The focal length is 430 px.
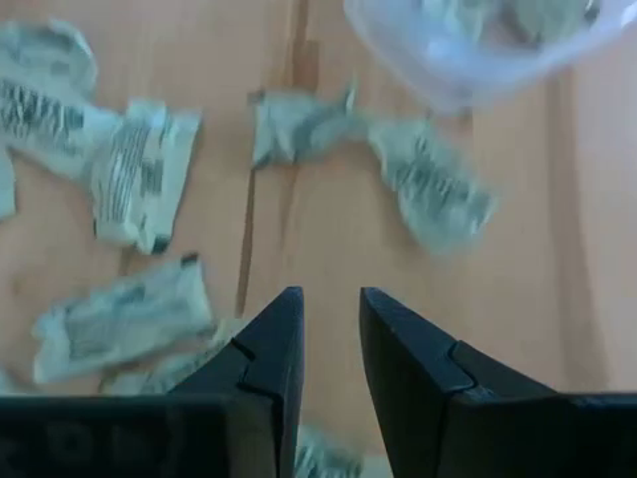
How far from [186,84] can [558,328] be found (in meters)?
0.169

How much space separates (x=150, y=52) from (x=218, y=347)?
0.119 meters

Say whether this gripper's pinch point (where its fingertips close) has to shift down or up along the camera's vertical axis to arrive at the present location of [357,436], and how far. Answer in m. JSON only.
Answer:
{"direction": "down", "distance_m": 0.049}

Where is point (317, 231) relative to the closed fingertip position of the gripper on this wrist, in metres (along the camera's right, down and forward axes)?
(-0.006, -0.021, 0.052)

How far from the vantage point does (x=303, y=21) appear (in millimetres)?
179

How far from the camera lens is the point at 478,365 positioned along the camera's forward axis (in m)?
0.069

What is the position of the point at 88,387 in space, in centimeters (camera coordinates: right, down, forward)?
(-7.8, 5.0, 14.2)

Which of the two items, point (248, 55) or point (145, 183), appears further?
point (248, 55)

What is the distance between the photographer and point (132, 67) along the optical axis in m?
0.167

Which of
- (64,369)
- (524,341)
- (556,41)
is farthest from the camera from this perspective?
(556,41)

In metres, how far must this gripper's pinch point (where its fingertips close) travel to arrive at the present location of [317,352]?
0.048

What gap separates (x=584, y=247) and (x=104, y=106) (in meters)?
0.193

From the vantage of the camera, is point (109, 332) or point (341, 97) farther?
point (341, 97)

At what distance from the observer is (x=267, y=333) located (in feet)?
0.253

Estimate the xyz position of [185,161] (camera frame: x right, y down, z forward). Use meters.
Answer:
(-0.049, -0.029, 0.157)

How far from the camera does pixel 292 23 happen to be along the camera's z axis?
179 mm

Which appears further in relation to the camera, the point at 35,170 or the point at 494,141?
the point at 494,141

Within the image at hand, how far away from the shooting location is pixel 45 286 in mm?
147

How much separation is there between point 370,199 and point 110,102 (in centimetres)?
10.7

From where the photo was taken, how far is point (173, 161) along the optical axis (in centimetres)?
15.6

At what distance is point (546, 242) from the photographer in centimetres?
17.0

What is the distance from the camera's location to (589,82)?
0.187 metres

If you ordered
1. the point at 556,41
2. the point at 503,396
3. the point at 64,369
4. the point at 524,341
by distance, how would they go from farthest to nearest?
1. the point at 556,41
2. the point at 524,341
3. the point at 64,369
4. the point at 503,396

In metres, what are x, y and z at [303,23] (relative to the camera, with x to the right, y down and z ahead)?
(-0.007, -0.090, 0.179)

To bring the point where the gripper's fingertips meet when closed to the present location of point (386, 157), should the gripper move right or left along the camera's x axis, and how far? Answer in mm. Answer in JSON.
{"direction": "right", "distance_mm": 20}

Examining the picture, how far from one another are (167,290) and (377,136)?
0.312ft
